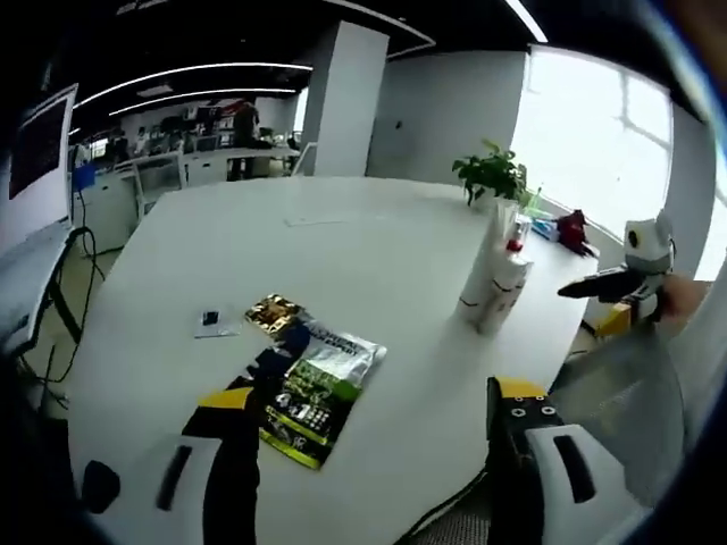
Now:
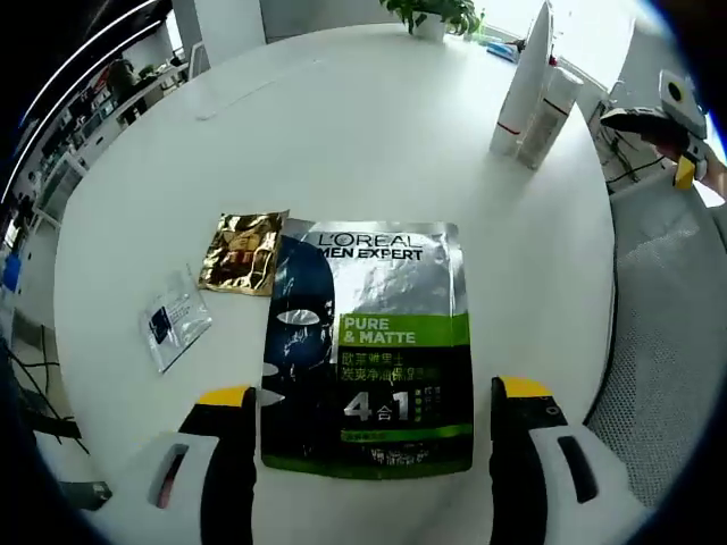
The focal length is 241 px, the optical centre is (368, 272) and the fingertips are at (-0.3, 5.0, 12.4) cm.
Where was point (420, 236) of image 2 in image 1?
[362, 346]
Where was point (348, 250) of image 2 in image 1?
[322, 337]
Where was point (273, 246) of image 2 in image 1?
[289, 319]
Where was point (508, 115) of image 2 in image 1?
[467, 290]
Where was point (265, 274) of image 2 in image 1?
[278, 329]
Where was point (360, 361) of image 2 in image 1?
[297, 382]
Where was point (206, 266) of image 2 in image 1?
[252, 309]
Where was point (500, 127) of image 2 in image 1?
[460, 299]
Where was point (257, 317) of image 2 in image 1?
[263, 344]
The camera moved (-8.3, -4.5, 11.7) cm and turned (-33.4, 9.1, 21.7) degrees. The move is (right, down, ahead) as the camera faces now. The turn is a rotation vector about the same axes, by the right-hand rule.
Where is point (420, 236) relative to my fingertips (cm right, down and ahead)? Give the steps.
Same point in image 1: (362, 346)
Lens distortion: small
Corrected for the turn = (362, 346) rotated by (33.4, -9.1, -21.7) degrees = (324, 209)
Parallax in x = 324 - 420 = -96 px
Pixels from centre = 324 - 368 = -44 px
Depth = (focal length × move right - pixels from centre × move ahead) / parallax = (241 × (-8.3) - (-44) × 11.7) / (-96) = (-2000.3 - (-514.8)) / (-96) = -1485.5 / (-96) = 15.5 cm
Right of the camera = (x - centre x) × depth / focal length = (420 - 368) × 15.5 / 241 = 3.3 cm
Down from the camera = (y - centre y) × depth / focal length = (236 - 272) × 15.5 / 241 = -2.3 cm
Offset = (right, down, depth) - fingertips = (3.3, -2.3, 15.5) - (-0.3, 5.0, 12.4) = (3.6, -7.3, 3.1) cm
Between the fingers? no
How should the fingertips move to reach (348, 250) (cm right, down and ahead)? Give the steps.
Same point in image 1: (322, 337)
Lens distortion: small
Corrected for the turn = (322, 337) rotated by (33.4, -9.1, -21.7) degrees = (282, 216)
Parallax in x = 282 - 348 = -66 px
Pixels from centre = 282 - 368 = -86 px
Depth = (focal length × move right - pixels from centre × move ahead) / parallax = (241 × (-8.3) - (-86) × 11.7) / (-66) = (-2000.3 - (-1006.2)) / (-66) = -994.1 / (-66) = 15.1 cm
Right of the camera = (x - centre x) × depth / focal length = (348 - 368) × 15.1 / 241 = -1.3 cm
Down from the camera = (y - centre y) × depth / focal length = (250 - 272) × 15.1 / 241 = -1.4 cm
Offset = (right, down, depth) - fingertips = (-1.3, -1.4, 15.1) - (-0.3, 5.0, 12.4) = (-1.0, -6.4, 2.7) cm
Between the fingers? no
